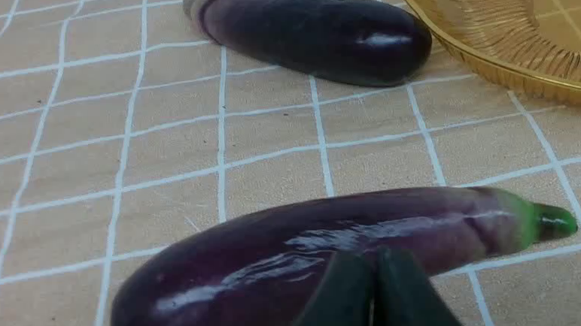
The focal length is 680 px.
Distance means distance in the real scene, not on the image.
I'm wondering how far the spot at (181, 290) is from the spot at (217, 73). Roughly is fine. My estimate is 18 centimetres.
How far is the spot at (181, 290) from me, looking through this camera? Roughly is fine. It's 23 centimetres away.
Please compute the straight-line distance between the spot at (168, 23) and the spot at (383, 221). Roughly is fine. That's roughly 24 centimetres.
